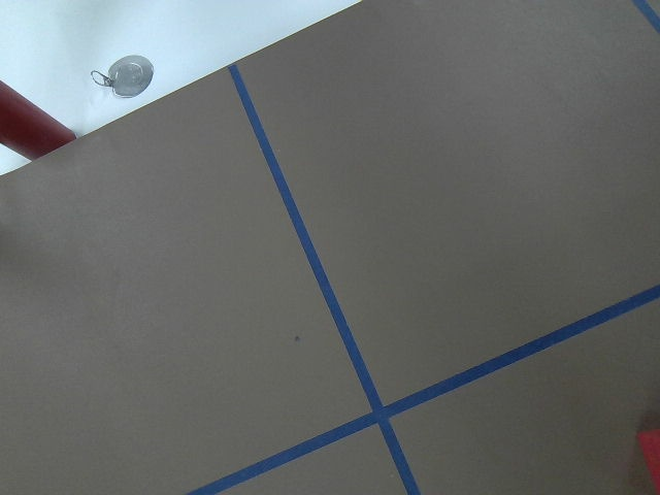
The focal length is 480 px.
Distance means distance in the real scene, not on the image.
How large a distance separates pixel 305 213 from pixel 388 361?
0.16 metres

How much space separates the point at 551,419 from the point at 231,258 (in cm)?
32.3

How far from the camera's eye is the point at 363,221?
1.527ft

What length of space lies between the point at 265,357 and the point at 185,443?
0.355 ft

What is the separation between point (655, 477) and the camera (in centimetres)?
37.0

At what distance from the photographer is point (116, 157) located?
0.53 meters

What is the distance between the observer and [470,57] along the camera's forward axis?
0.49 m

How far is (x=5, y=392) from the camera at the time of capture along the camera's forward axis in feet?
1.59

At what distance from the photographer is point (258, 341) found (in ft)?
1.49

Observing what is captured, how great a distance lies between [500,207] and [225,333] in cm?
28.7

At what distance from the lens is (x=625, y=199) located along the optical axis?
0.43 m

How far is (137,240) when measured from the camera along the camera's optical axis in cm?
50.0

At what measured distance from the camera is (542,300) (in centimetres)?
42.2

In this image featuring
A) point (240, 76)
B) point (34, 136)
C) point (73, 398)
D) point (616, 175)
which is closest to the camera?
point (616, 175)

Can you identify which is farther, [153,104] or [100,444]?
[153,104]

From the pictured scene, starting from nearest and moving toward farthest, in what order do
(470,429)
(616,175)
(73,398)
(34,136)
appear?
(470,429)
(616,175)
(73,398)
(34,136)

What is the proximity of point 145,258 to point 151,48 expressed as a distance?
326 mm

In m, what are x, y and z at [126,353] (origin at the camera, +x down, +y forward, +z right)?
(0.102, 0.473, -0.201)

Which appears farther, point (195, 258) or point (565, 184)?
point (195, 258)

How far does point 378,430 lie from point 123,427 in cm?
24.3

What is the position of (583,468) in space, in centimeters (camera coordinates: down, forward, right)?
(17.8, 38.7, 20.6)

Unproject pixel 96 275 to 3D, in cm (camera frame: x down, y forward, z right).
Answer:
(2.7, 49.8, -24.3)

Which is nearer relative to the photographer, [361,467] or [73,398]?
[361,467]
